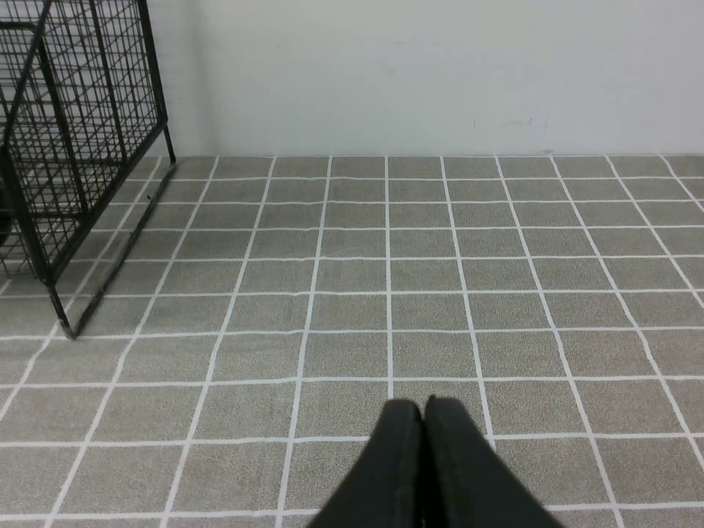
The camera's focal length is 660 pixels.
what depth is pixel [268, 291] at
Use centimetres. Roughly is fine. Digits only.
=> 43
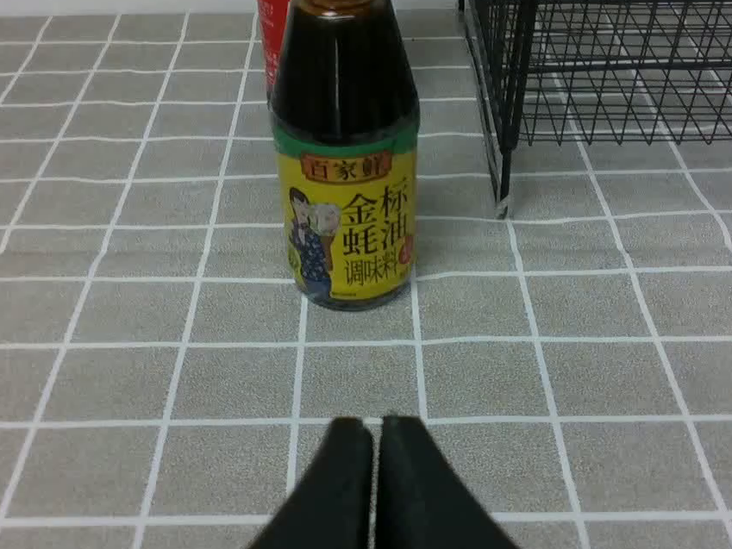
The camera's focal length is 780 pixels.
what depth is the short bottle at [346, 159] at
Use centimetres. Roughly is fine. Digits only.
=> 28
